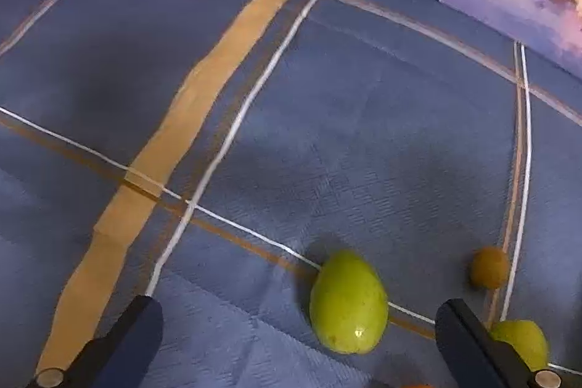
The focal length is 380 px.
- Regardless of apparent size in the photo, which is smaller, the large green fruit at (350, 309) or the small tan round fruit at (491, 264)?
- The small tan round fruit.
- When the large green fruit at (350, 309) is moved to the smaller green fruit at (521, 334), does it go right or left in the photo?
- Right.
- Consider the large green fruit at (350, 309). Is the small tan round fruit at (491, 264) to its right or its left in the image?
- Right.
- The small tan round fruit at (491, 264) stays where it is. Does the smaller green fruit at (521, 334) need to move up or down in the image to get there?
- Up.
